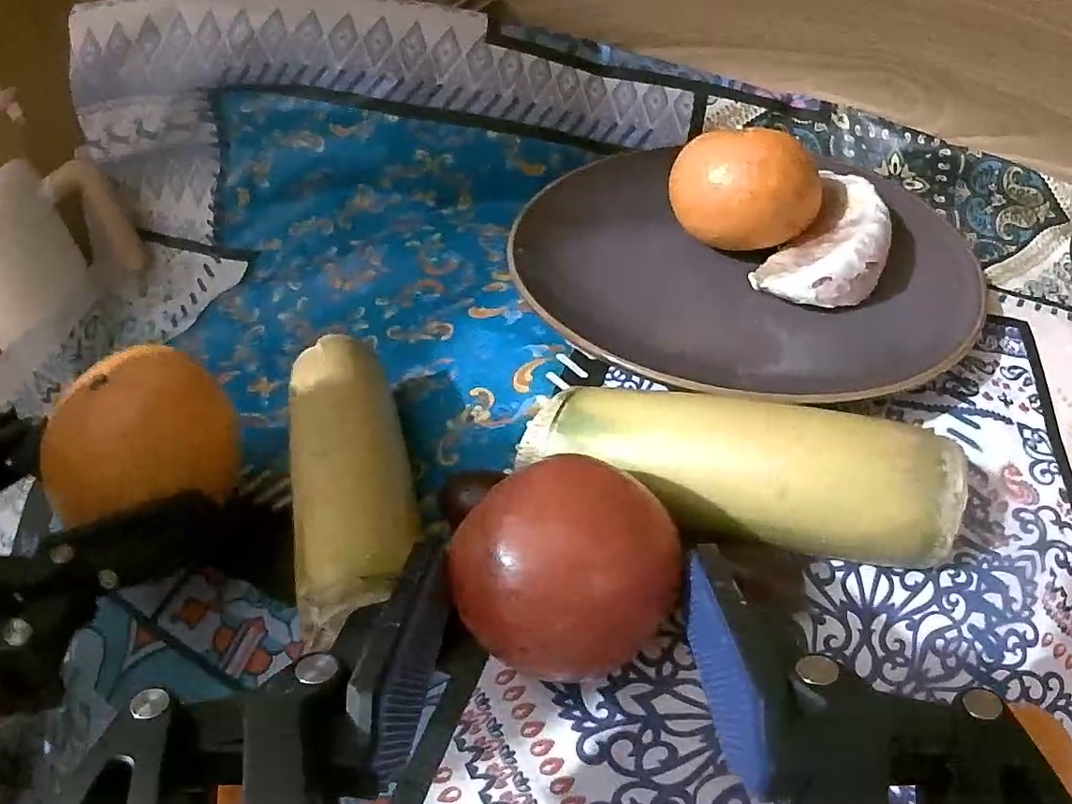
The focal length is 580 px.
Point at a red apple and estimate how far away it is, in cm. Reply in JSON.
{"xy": [566, 564], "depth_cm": 10.2}
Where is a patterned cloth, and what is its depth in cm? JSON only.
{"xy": [906, 642], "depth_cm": 11.3}
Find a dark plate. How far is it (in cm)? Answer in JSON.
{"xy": [672, 333], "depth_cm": 19.2}
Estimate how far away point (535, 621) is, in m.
0.10
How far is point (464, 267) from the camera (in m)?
0.25
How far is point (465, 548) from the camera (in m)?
0.11
